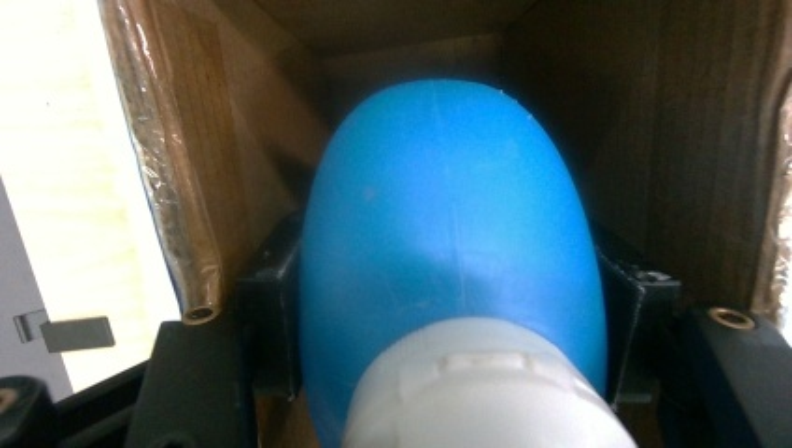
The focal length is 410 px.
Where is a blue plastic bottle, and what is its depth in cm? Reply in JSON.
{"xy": [447, 238], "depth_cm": 6.8}
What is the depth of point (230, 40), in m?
0.088
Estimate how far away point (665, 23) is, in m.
0.083
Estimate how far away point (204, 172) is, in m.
0.074
